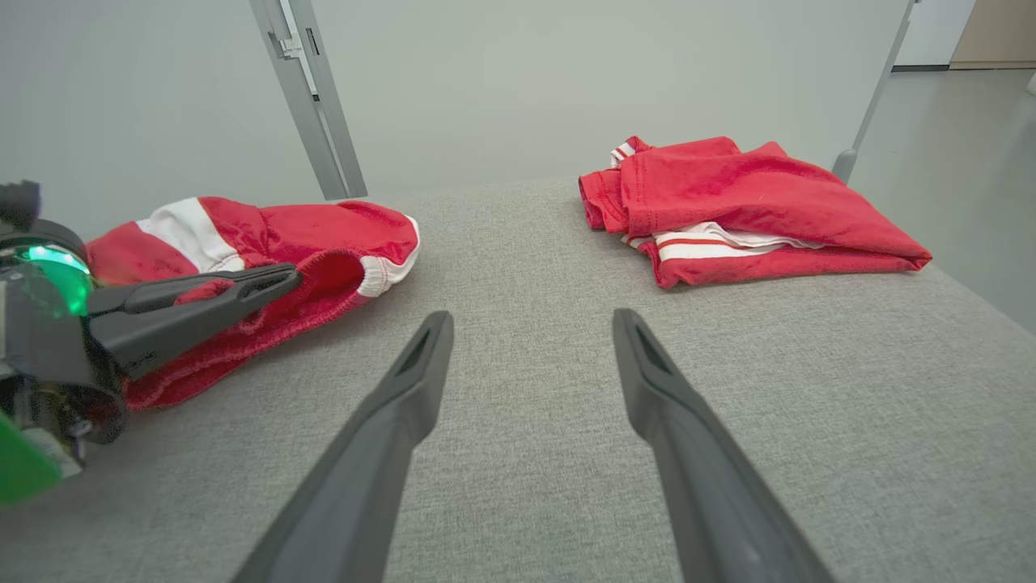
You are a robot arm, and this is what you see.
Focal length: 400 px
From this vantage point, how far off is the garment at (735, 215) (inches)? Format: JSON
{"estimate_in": 10.2}
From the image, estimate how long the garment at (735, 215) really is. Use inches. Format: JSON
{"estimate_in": 8.2}
